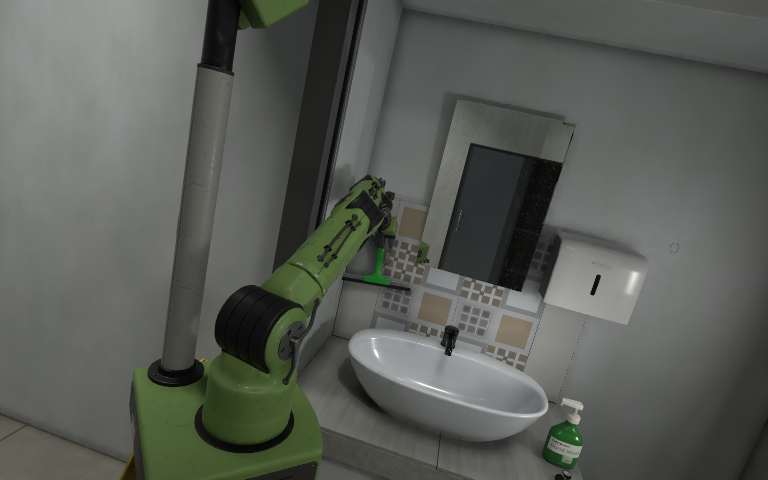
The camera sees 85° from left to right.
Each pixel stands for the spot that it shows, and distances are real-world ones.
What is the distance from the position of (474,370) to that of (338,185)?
0.632 meters

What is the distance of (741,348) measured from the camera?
3.913ft

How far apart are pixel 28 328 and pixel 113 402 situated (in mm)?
459

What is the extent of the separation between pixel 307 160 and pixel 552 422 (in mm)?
993

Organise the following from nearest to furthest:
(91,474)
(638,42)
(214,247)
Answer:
(638,42) < (214,247) < (91,474)

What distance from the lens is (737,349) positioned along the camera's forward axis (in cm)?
119.5

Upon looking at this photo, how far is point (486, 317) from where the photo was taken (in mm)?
1311

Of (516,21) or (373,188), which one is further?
(516,21)

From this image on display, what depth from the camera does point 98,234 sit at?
1554mm

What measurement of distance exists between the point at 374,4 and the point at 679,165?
2.974ft

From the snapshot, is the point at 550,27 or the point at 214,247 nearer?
the point at 550,27

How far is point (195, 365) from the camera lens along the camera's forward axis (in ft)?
2.441

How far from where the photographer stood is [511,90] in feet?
3.921

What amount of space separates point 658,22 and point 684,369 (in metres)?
0.949

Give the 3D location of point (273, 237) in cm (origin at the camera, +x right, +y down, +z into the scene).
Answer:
(-37.1, -0.8, 141.8)

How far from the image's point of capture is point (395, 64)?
1.245 m

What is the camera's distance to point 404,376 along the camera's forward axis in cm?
119.6

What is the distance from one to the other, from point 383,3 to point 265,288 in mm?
773

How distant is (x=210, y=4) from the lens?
0.598m

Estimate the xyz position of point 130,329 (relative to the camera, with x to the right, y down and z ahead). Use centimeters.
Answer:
(-96.0, 33.9, 160.0)

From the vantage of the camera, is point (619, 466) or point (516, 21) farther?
point (619, 466)

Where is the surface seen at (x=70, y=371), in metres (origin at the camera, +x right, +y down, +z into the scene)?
(-1.257, 0.527, 1.694)

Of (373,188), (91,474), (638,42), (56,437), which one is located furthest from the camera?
(56,437)
